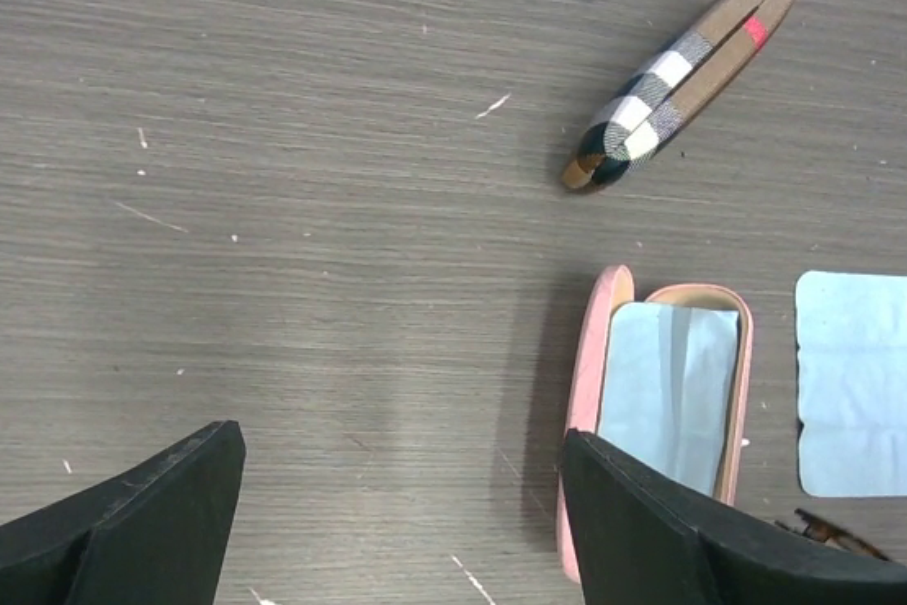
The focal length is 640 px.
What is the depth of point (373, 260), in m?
0.339
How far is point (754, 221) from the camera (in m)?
0.381
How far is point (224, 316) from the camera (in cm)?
32.3
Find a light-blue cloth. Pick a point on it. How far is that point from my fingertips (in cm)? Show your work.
Where the fingertips would meet: at (399, 438), depth ≈ 14.9 cm
Light-blue cloth: at (863, 326), depth ≈ 39.1 cm
Forward = object depth - fingertip depth = 39.1 - 14.9 = 24.2 cm
Right of the fingertips ≈ 28.2 cm
Down from the fingertips ≈ -4.1 cm
Distance = √(forward² + right² + down²) = √(24.2² + 28.2² + (-4.1)²) = 37.4 cm
